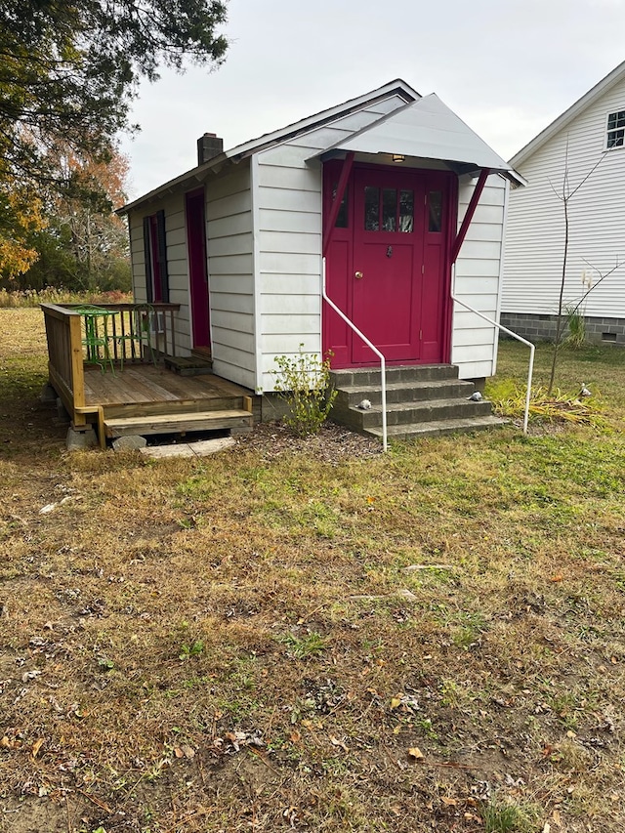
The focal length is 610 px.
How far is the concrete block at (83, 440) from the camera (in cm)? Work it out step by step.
Edge pixels: (65, 440), (97, 440)
True size ≈ 29.6 cm
Size in the image = 97 - 65 = 32 px
Distance from the camera = focal length · true size / size in the image = 610 · 29.6 / 32 = 564.2 cm
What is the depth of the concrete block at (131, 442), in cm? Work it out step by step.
Edge pixels: (111, 445), (146, 441)
True size ≈ 32.1 cm
Size in the image = √((146 - 111)² + (445 - 441)²) = 35 px
Distance from the camera = focal length · true size / size in the image = 610 · 32.1 / 35 = 559.5 cm
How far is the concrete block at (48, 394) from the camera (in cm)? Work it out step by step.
Edge pixels: (48, 381), (48, 406)
True size ≈ 33.6 cm
Size in the image = 406 - 381 = 25 px
Distance from the camera = focal length · true size / size in the image = 610 · 33.6 / 25 = 819.8 cm
